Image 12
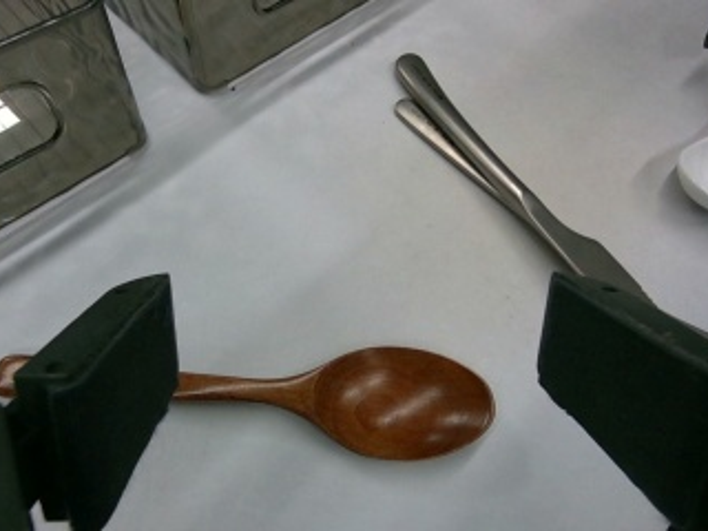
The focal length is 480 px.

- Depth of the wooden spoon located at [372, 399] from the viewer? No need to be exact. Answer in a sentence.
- The picture puts the wooden spoon located at [372, 399] at a depth of 178 millimeters.
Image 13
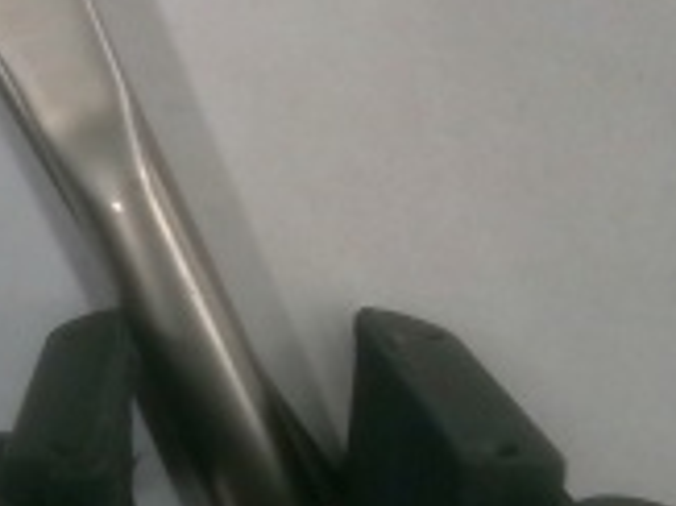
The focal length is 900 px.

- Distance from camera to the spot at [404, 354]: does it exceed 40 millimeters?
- yep
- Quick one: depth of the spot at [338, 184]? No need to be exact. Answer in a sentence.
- The distance from the camera to the spot at [338, 184] is 112 millimeters.
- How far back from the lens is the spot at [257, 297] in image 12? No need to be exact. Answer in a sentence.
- The camera depth at the spot at [257, 297] in image 12 is 199 millimeters.
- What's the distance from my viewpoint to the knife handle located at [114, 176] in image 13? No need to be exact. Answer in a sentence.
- The knife handle located at [114, 176] in image 13 appears at a camera distance of 93 millimeters.
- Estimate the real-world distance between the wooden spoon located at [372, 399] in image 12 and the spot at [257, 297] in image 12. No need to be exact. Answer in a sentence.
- The Euclidean distance from the wooden spoon located at [372, 399] in image 12 to the spot at [257, 297] in image 12 measures 63 millimeters.
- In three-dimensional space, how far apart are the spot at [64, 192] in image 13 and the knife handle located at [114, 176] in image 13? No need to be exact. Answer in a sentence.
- distance from the spot at [64, 192] in image 13 to the knife handle located at [114, 176] in image 13 is roughly 12 millimeters
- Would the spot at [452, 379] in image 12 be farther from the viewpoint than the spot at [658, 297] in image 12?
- nope
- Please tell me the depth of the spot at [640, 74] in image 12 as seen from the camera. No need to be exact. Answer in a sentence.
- Relative to the camera, the spot at [640, 74] in image 12 sits at a depth of 288 millimeters.
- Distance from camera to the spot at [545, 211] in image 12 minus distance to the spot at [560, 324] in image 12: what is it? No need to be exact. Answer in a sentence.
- The depth of the spot at [545, 211] in image 12 exceeds that of the spot at [560, 324] in image 12 by 127 millimeters.
